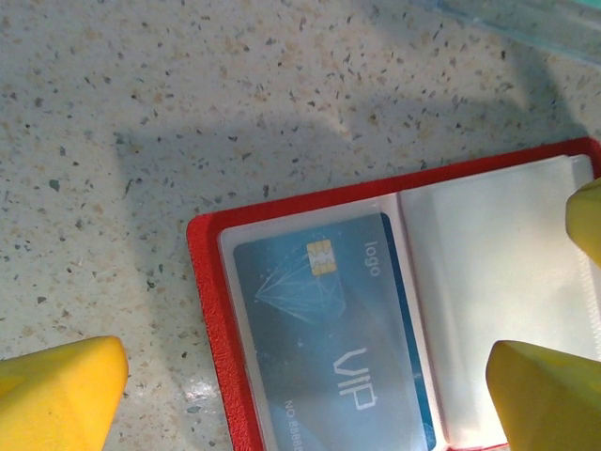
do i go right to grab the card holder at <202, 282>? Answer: nope
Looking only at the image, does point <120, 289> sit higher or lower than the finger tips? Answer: higher
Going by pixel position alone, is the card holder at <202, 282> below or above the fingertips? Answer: above
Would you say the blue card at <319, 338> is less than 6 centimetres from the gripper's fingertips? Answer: yep
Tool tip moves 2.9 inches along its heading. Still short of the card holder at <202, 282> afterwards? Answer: nope
